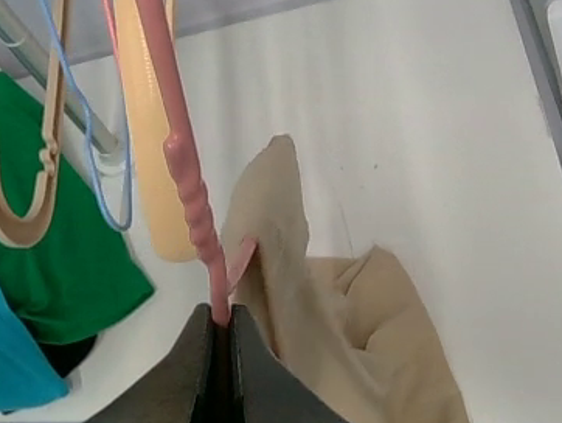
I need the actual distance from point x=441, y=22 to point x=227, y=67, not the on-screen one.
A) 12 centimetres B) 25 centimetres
B)
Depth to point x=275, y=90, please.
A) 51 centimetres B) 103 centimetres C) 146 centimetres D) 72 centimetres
D)
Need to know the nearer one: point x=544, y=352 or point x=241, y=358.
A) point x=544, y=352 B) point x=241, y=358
B)
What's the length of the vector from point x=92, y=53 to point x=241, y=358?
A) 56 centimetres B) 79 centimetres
B)
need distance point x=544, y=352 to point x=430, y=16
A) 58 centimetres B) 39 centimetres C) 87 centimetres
B)
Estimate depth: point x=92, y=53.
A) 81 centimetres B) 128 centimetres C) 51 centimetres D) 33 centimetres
A)
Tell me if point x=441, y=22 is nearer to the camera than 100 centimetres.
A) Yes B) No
A)
